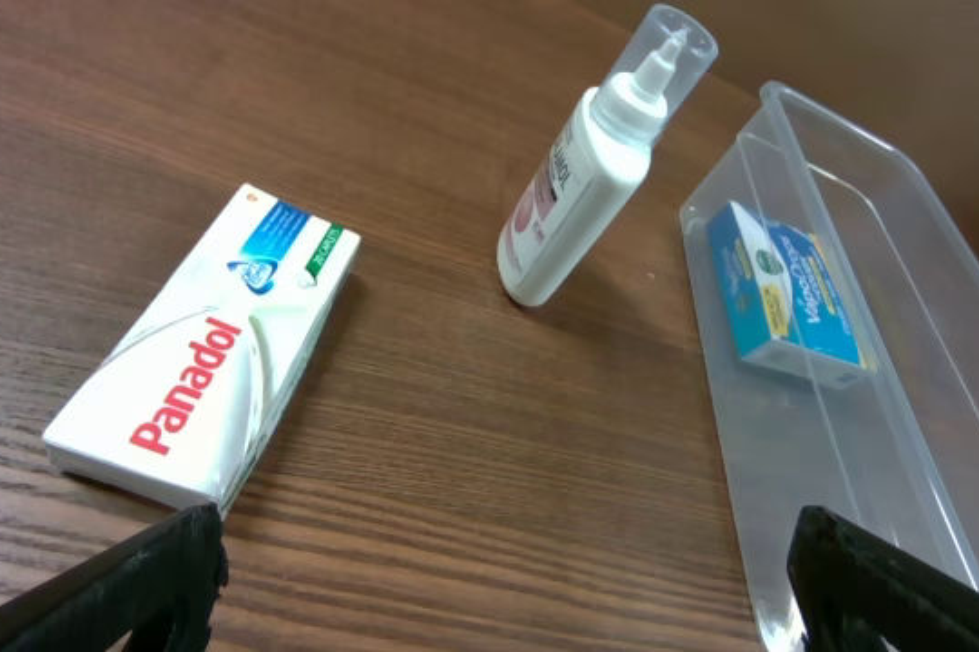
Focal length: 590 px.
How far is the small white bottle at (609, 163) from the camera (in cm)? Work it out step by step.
Physical span ≈ 4.0 cm
Endpoints: (560, 133), (640, 182)
Span in the image = sqrt((640 - 560)^2 + (182 - 133)^2) = 94 px
Distance from the camera = focal length * physical span / span in the image = 590 * 4.0 / 94 = 25.1 cm
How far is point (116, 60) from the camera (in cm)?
27.7
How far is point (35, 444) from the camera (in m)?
0.18
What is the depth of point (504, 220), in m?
0.33
